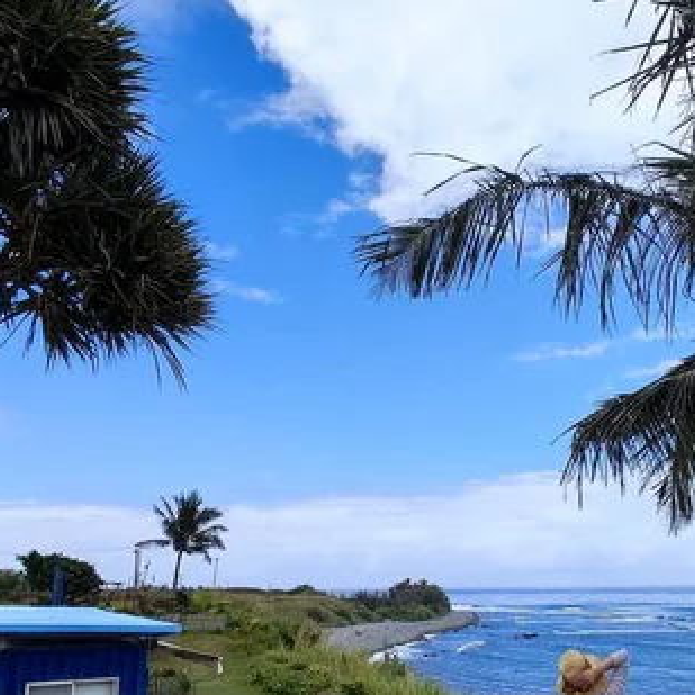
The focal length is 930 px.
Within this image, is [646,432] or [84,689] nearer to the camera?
[646,432]

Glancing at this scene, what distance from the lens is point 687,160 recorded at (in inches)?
213

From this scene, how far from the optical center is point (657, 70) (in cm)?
385

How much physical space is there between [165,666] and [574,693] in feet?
55.4

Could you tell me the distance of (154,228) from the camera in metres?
7.78

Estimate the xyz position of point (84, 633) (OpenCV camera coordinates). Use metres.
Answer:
(-2.44, 2.69, 8.95)

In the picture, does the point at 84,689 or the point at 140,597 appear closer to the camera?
the point at 84,689

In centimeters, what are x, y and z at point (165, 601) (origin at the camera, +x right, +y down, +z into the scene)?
(-683, 971, 3600)

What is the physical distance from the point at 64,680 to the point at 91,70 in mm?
5412

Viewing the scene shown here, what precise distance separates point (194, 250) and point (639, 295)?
12.8ft

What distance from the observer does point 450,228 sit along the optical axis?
6350 millimetres

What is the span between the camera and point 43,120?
7071 mm

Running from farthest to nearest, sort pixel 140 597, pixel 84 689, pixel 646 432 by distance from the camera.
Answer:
pixel 140 597, pixel 84 689, pixel 646 432

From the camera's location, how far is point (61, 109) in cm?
714

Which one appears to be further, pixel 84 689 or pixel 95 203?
pixel 84 689

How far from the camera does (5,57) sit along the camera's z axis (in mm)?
6716

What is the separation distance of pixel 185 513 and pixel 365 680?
138 feet

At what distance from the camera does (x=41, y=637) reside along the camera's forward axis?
29.3 feet

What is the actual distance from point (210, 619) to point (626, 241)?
2830 centimetres

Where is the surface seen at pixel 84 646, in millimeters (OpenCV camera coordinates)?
(-2483, 2868, 9101)

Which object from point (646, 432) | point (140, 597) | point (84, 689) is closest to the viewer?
point (646, 432)

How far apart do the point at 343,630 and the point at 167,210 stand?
53320 millimetres

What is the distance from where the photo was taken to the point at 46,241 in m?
7.45
